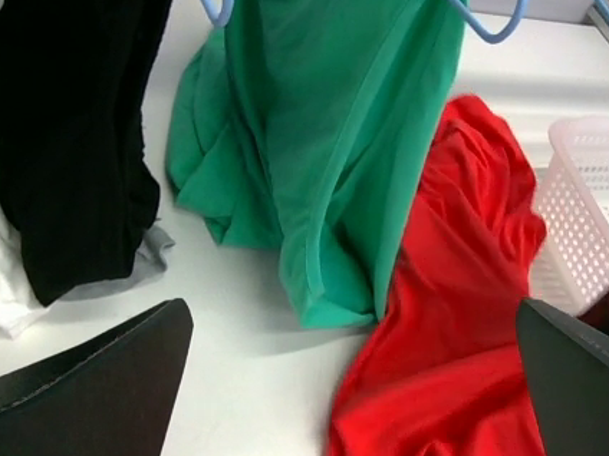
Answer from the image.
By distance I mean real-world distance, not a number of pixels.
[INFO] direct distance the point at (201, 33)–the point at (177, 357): 58.2 centimeters
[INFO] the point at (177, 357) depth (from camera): 14.3 centimeters
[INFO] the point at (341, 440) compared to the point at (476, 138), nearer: the point at (341, 440)
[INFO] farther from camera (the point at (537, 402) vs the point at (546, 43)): the point at (546, 43)
